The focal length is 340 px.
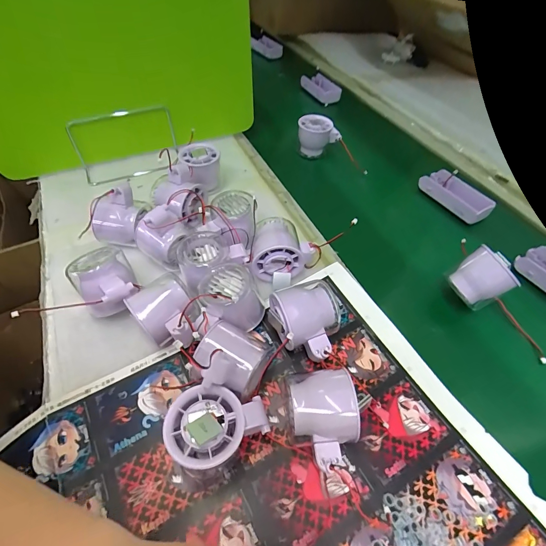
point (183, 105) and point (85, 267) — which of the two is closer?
point (85, 267)

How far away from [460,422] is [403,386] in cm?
5.4

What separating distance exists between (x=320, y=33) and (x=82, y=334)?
1095 millimetres

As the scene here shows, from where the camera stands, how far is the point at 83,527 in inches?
8.14

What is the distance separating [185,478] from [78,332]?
7.45 inches

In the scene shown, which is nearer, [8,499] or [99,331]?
[8,499]

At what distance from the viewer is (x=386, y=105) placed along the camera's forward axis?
0.83 meters

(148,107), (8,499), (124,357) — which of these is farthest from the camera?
(148,107)

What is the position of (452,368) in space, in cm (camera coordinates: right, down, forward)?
(53.2, 28.4, 99.7)

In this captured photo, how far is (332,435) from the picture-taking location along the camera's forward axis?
0.27 meters

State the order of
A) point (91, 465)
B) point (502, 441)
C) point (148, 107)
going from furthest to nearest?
point (502, 441) → point (148, 107) → point (91, 465)

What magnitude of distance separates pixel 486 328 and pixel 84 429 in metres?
0.99

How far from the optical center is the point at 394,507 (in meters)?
0.26

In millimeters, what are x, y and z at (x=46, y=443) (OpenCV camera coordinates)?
(-194, 146, 288)

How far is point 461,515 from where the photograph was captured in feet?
0.86

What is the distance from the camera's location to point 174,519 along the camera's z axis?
0.26 meters

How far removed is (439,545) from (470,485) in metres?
0.05

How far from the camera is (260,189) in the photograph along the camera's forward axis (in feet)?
1.74

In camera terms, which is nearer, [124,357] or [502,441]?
[124,357]

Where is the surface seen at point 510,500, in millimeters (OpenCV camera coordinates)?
(191, 182, 270)

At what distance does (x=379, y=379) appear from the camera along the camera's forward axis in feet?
1.09

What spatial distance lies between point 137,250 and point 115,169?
187 mm

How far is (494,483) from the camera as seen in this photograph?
27.7 cm
